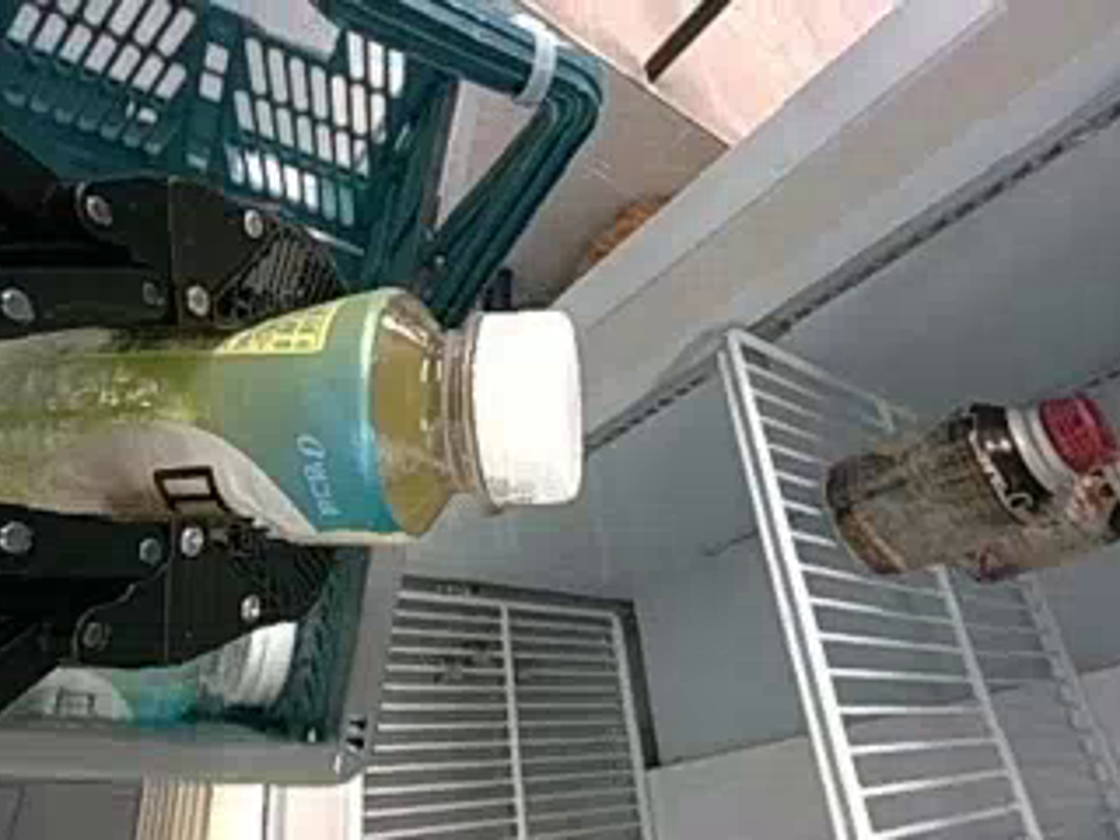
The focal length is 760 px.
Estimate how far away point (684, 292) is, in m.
0.413
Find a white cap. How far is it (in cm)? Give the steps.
Pixel: (526, 365)
Endpoints: (528, 313), (528, 502)
Apparent size = 502 − 313 = 189 px
True size ≈ 3.7 cm
Distance = focal length × true size / apparent size = 760 × 3.7 / 189 = 14.9 cm
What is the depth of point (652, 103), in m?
1.179
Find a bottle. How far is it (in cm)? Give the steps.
Pixel: (323, 421)
Endpoints: (266, 323), (266, 530)
Apparent size = 530 − 323 = 207 px
True size ≈ 4.0 cm
Distance = focal length × true size / apparent size = 760 × 4.0 / 207 = 14.7 cm
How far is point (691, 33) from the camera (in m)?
1.194
